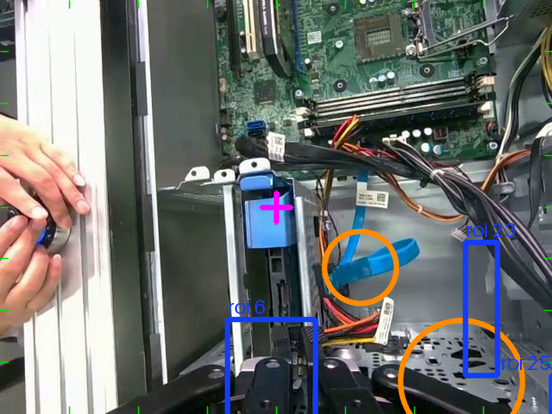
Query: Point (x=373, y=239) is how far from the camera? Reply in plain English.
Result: In this image, the depth of point (x=373, y=239) is roughly 12.5 in.
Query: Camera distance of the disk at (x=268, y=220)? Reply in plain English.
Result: From the viewpoint of this photo, the disk at (x=268, y=220) is 7.2 in away.
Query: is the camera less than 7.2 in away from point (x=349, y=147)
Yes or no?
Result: no
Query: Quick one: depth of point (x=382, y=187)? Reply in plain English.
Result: The distance from the camera to point (x=382, y=187) is 12.5 in.
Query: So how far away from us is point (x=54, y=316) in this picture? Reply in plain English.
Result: From where the picture was taken, point (x=54, y=316) is about 16.2 in away.
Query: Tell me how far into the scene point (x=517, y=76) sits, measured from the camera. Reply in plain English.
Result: The z-distance from the camera to point (x=517, y=76) is 10.7 in.
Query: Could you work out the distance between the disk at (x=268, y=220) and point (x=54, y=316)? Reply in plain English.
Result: A string stretched from the disk at (x=268, y=220) to point (x=54, y=316) would measure 14.6 in.
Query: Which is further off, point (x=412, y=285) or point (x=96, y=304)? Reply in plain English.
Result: In this photo, of point (x=412, y=285) and point (x=96, y=304), the more distant one is point (x=96, y=304).
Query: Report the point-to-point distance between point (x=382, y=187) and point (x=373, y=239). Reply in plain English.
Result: From point (x=382, y=187) to point (x=373, y=239) it is 1.9 in.
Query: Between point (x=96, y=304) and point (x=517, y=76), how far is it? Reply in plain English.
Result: The Euclidean distance from point (x=517, y=76) to point (x=96, y=304) measures 18.7 in.
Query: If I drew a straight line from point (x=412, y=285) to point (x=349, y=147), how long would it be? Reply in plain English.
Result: Point (x=412, y=285) and point (x=349, y=147) sit about 5.5 in from each other.
